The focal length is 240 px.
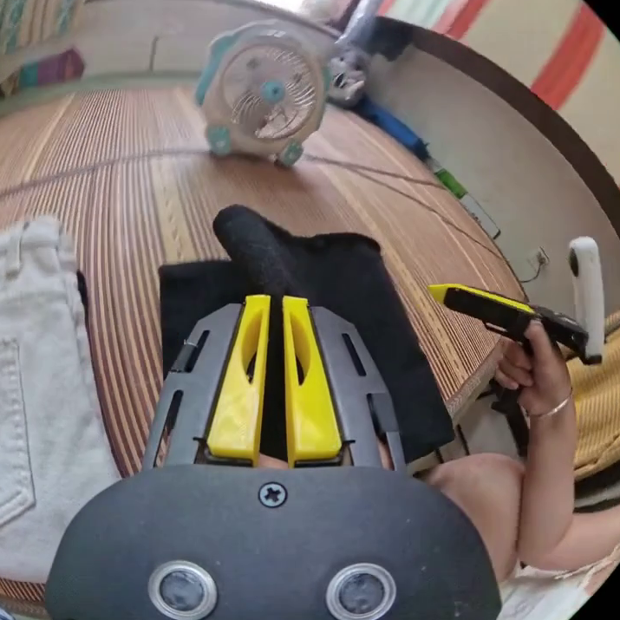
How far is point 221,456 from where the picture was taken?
5.9cm

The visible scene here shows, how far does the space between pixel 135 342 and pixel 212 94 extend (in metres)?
0.504

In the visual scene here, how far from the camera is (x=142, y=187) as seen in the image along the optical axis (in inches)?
13.92

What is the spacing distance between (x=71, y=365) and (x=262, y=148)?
576 millimetres

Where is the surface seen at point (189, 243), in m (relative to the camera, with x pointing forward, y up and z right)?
(0.342, 0.105, -0.185)

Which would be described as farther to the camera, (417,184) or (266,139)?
(417,184)

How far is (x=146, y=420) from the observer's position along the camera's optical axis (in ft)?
0.691

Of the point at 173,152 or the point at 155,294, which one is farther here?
the point at 173,152

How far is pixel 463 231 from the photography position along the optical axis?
35.90 inches

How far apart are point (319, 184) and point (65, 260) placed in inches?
22.42

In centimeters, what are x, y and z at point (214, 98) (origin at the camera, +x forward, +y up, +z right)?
(37.1, 44.4, -18.3)

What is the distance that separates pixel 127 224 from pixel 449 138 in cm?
175.4

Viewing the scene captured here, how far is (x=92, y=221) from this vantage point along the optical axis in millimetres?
283

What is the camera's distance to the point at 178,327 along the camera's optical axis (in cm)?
27.3

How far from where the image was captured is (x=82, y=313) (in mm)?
170

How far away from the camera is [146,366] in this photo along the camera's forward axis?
0.240 meters

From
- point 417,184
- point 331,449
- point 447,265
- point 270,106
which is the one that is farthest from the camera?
point 417,184

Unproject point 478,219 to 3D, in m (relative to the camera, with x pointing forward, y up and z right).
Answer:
(1.245, 0.532, 1.027)

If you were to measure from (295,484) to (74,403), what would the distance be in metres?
0.186

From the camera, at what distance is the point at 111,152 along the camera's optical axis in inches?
14.50

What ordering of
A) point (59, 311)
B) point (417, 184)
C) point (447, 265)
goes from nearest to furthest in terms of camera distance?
point (59, 311)
point (447, 265)
point (417, 184)

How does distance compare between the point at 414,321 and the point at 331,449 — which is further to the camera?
the point at 414,321

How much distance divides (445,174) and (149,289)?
168.5cm
